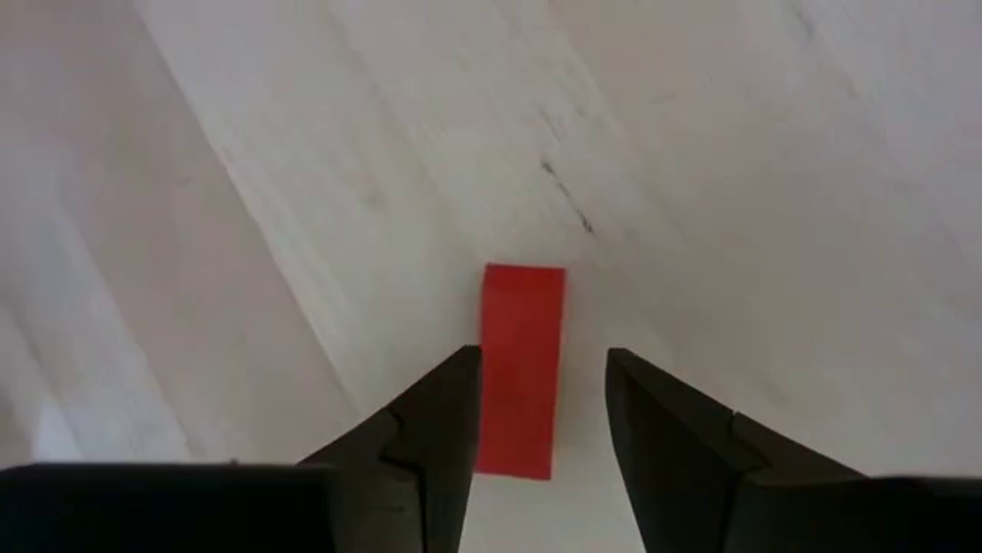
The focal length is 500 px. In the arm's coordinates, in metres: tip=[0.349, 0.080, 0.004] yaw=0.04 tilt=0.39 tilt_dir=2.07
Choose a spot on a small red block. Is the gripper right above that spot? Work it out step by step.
Small red block: pixel (520, 366)
Where the gripper would land: (543, 363)
Offset right in the picture ≈ -0.006 m
Offset up in the picture ≈ -0.001 m
Picture right, in the arm's axes = (cos(yaw), sin(yaw)) = (cos(0.04), sin(0.04)) = (0.999, 0.040)
Picture up, in the arm's axes = (-sin(yaw), cos(yaw)) = (-0.040, 0.999)
Move = offset right × picture right + offset up × picture up = -0.006 × (0.999, 0.040) + (-0.001) × (-0.040, 0.999) = (-0.006, -0.001) m
Target = tip + move = (0.349, 0.080) + (-0.006, -0.001) = (0.343, 0.079) m
Distance to move = √((-0.006)² + (-0.001)²) = 0.006 m
Lined up (within 0.02 m)? 0.006 < 0.02, so yes
